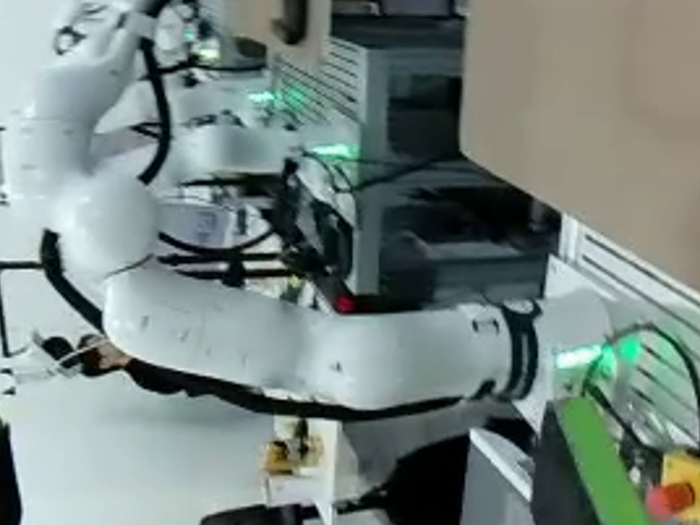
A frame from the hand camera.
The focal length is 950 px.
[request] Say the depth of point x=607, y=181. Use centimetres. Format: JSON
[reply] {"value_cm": 96.7}
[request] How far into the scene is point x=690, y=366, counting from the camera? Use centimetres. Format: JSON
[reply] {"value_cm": 104.0}
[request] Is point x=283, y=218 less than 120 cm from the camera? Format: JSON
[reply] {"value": false}
